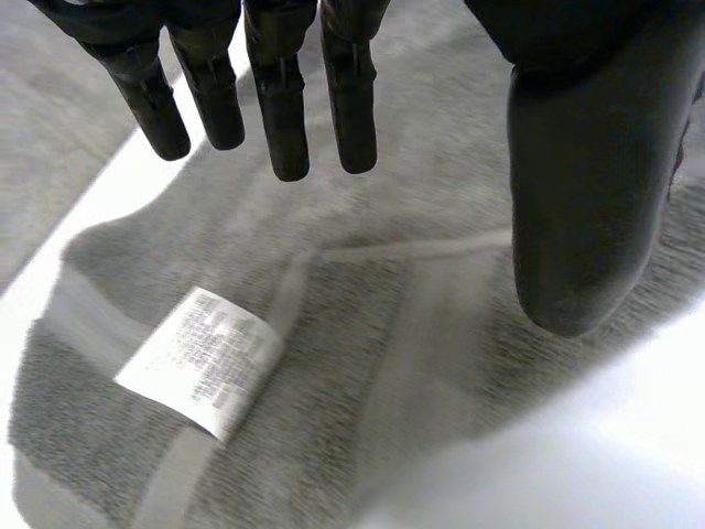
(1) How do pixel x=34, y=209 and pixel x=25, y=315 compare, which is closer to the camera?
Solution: pixel x=25, y=315
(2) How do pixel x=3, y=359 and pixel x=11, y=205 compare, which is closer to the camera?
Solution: pixel x=3, y=359
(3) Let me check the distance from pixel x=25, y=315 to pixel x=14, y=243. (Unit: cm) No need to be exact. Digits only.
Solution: 14
